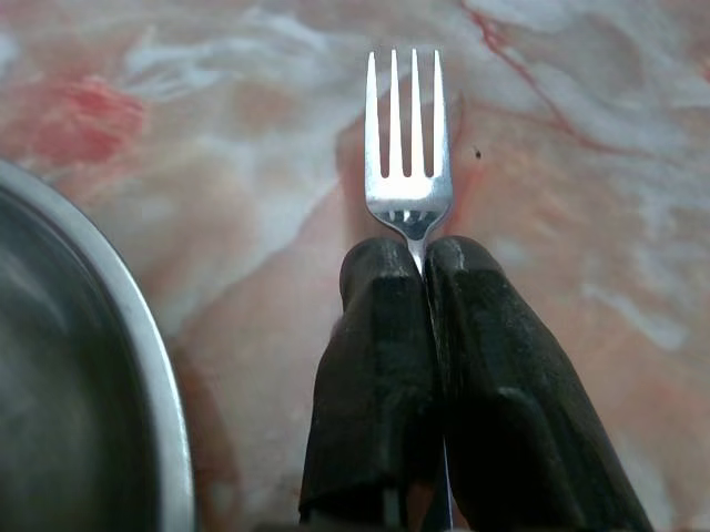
What's the z-distance of the fork @ (408, 192) from the camera (metres)? Just the number.
0.138

I'm checking: pixel (21, 395) further than 0.2 metres from the camera? Write 1 for yes and 0 for no.
0

how far away is pixel (582, 54) from the camera in this shot
In metres, please. Just the number.
0.202

Now find how far the fork @ (408, 192) is from pixel (401, 51). In metres, please. Just the number.
0.082

Distance of pixel (493, 223) from the lens (metres)? Just the number.
0.143

